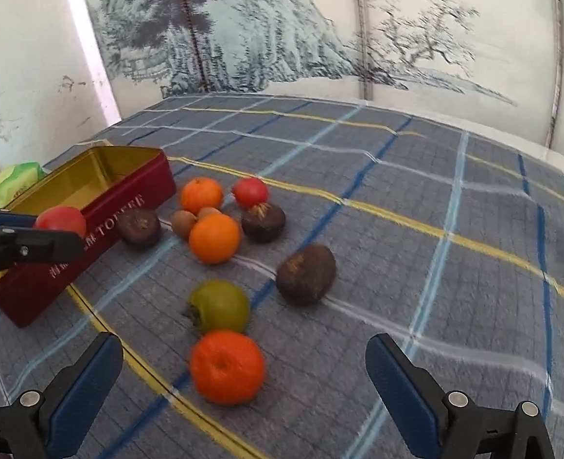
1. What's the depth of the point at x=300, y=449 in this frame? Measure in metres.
0.121m
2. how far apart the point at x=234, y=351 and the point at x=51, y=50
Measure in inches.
52.0in
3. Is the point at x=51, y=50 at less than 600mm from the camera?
no
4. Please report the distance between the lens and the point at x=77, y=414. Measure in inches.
2.2in
